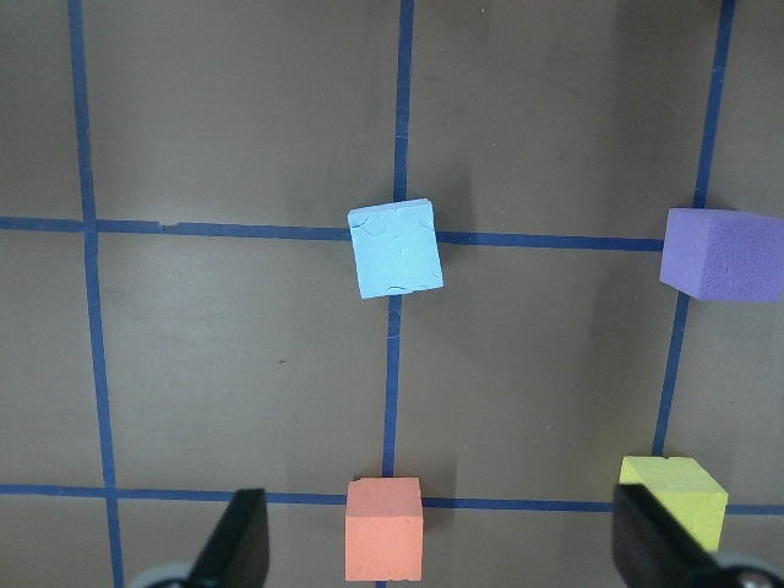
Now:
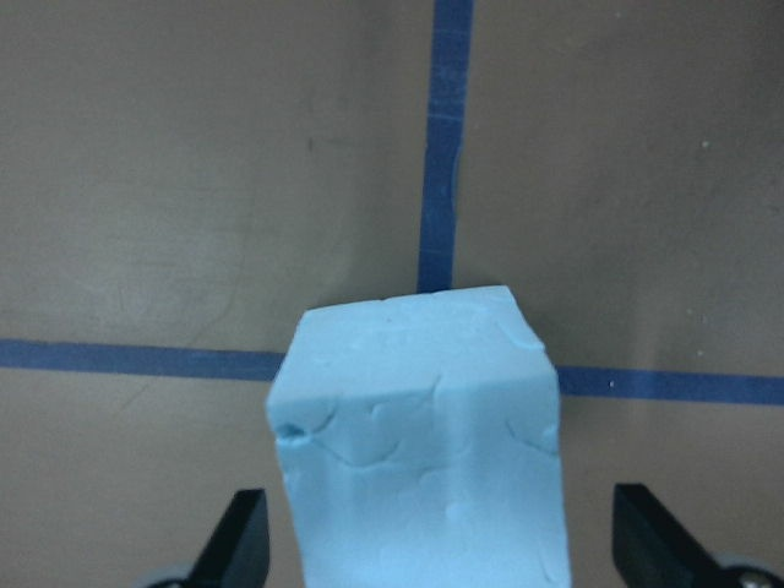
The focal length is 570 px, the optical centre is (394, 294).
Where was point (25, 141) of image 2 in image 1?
[250, 147]
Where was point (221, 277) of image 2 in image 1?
[319, 197]
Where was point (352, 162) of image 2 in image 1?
[368, 153]
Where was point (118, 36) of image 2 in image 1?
[287, 110]
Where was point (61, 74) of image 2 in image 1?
[266, 123]
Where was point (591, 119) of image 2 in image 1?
[452, 136]
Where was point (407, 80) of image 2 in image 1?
[387, 124]
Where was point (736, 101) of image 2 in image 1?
[502, 129]
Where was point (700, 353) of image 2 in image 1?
[503, 225]
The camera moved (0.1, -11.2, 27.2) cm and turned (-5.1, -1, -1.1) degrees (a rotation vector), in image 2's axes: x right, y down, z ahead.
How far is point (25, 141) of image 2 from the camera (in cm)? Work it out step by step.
Match in image 1: (250, 147)
Lens distortion: small
Without the rotation = (250, 147) rotated by (5.1, 1, 1.1) degrees = (260, 89)
Parallax in x = 260 − 25 = 235 px
Pixels from centre = 260 − 394 = -134 px
Depth = (focal length × move right − pixels from centre × move ahead) / parallax = (570 × 0.1 − (-134) × 27.2) / 235 = (57 − (-3644.8)) / 235 = 3701.8 / 235 = 15.8 cm
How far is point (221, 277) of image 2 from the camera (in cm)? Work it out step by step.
Match in image 1: (319, 197)
Lens distortion: small
Without the rotation = (319, 197) rotated by (5.1, 1, 1.1) degrees = (330, 143)
Parallax in y = 143 − 277 = -134 px
Pixels from centre = 143 − 294 = -151 px
Depth = (focal length × move down − pixels from centre × move ahead) / parallax = (570 × (-11.2) − (-151) × 27.2) / (-134) = (-6384 − (-4107.2)) / (-134) = -2276.8 / (-134) = 17.0 cm
